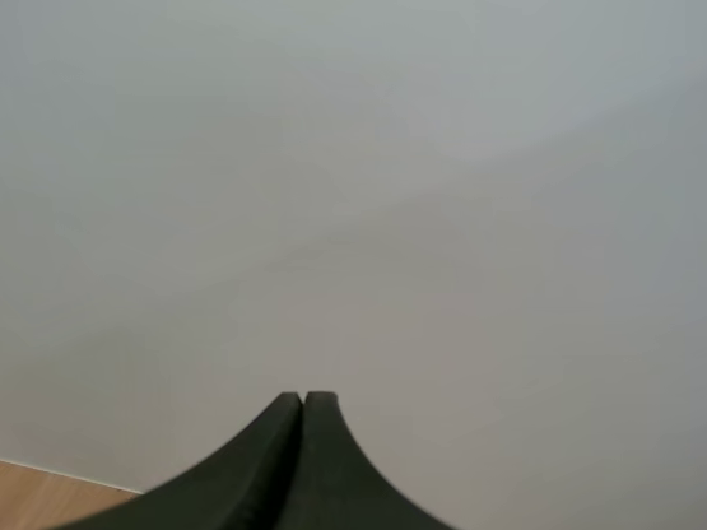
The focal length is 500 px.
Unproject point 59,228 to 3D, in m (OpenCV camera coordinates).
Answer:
(-0.184, -0.023, 0.311)

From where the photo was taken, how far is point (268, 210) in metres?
0.287

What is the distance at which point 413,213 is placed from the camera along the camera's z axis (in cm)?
27.7

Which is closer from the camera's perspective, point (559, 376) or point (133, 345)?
point (559, 376)

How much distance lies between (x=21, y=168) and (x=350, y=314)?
0.704 feet

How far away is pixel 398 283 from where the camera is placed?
29.9 cm

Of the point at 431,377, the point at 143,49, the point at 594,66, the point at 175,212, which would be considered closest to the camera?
the point at 594,66

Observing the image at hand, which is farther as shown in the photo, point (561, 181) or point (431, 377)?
point (431, 377)

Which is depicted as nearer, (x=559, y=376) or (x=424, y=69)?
(x=424, y=69)

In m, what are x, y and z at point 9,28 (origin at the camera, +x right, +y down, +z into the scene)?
(-0.174, -0.120, 0.255)

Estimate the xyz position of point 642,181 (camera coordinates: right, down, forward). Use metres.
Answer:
(0.150, -0.043, 0.253)

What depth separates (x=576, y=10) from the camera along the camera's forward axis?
221mm

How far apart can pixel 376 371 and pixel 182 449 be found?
0.184 meters

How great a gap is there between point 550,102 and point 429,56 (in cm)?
6.3

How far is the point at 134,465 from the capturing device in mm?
418

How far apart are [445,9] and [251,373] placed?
256 mm

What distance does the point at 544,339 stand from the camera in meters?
0.304

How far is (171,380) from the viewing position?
1.188ft

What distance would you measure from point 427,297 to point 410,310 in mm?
14

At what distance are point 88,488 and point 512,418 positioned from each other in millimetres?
369

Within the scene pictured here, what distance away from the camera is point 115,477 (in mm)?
430

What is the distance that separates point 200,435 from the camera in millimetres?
386

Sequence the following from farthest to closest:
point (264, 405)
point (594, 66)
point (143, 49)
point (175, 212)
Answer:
point (264, 405)
point (175, 212)
point (143, 49)
point (594, 66)
